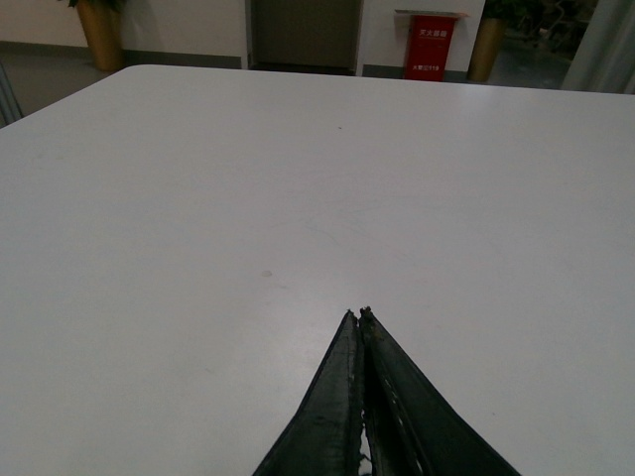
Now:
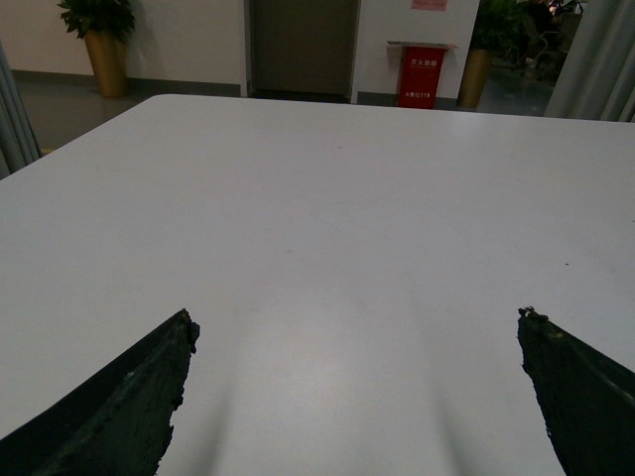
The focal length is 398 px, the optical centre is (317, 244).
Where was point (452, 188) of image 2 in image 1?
[473, 178]
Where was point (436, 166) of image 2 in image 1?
[452, 149]
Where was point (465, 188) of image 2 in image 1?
[488, 178]
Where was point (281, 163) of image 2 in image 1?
[268, 146]
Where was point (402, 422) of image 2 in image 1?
out of view
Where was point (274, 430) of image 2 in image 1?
out of view
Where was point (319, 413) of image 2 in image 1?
out of view
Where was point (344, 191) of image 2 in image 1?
[342, 182]
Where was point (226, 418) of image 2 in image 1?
out of view
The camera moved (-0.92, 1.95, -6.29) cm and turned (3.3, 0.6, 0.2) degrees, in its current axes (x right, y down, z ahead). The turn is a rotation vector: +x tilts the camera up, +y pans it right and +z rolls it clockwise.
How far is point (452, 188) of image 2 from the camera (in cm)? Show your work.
Match in image 1: (473, 178)
Lens distortion: small
Corrected for the turn = (473, 178) rotated by (-3.3, -0.6, -0.2) degrees = (467, 201)
Shift in x = 467 - 452 = 15 px
Pixels from centre = 467 - 317 = 150 px
Depth = (focal length * move right - pixels from centre * move ahead) / shift = (398 * (-0.92) - 150 * (-6.29)) / 15 = (-366.16 - (-943.5)) / 15 = 577.34 / 15 = 38.5 cm
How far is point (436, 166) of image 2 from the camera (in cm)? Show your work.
Match in image 1: (452, 149)
Lens distortion: small
Corrected for the turn = (452, 149) rotated by (-3.3, -0.6, -0.2) degrees = (446, 173)
Shift in x = 446 - 436 = 10 px
Pixels from centre = 446 - 317 = 129 px
Depth = (focal length * move right - pixels from centre * move ahead) / shift = (398 * (-0.92) - 129 * (-6.29)) / 10 = (-366.16 - (-811.41)) / 10 = 445.25 / 10 = 44.5 cm
